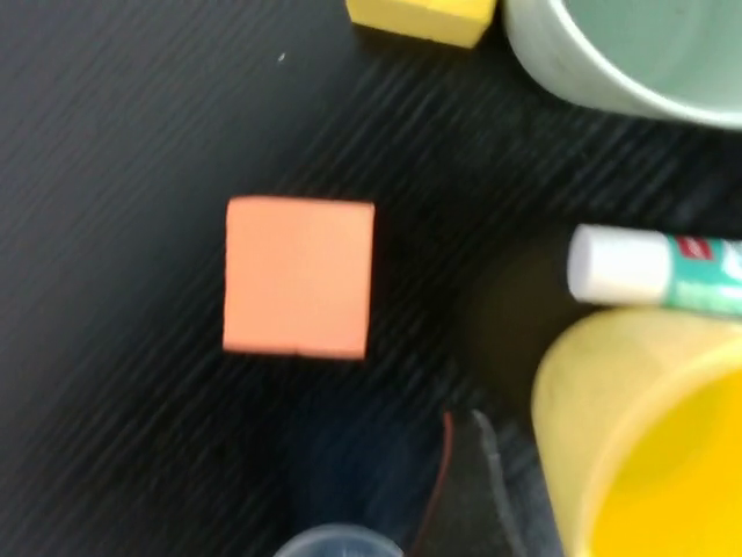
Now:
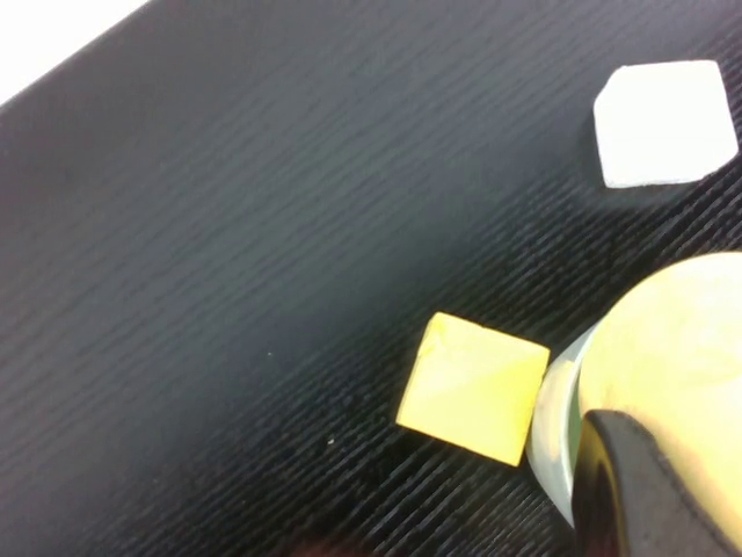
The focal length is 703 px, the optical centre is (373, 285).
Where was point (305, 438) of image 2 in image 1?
[269, 73]
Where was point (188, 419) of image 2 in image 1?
[134, 71]
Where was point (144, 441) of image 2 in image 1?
[92, 102]
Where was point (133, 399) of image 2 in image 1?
[69, 57]
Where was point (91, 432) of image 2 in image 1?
[32, 100]
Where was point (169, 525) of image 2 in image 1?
[141, 185]
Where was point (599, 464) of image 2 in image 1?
on the gripper
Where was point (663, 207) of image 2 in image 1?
out of view
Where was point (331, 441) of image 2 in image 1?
[298, 73]
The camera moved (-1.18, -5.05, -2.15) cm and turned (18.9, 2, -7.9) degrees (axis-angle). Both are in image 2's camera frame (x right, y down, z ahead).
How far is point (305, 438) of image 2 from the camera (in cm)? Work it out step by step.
In image 1: (269, 73)
Lens distortion: small
Without the rotation = (269, 73) rotated by (-18.9, -2, 7.9) degrees = (262, 297)
Shift in y = 297 − 438 = -141 px
Pixels from centre = 297 − 285 = 12 px
Depth = (focal length × move down − pixels from centre × move ahead) ÷ shift = (703 × (-5.05) − 12 × (-2.15)) ÷ (-141) = (-3550.15 − (-25.8)) ÷ (-141) = -3524.35 ÷ (-141) = 25.0 cm
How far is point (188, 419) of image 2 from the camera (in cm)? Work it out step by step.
In image 1: (134, 71)
Lens distortion: small
Without the rotation = (134, 71) rotated by (-18.9, -2, 7.9) degrees = (134, 277)
Shift in y = 277 − 419 = -142 px
Pixels from centre = 277 − 285 = -8 px
Depth = (focal length × move down − pixels from centre × move ahead) ÷ shift = (703 × (-5.05) − (-8) × (-2.15)) ÷ (-142) = (-3550.15 − 17.2) ÷ (-142) = -3567.35 ÷ (-142) = 25.1 cm
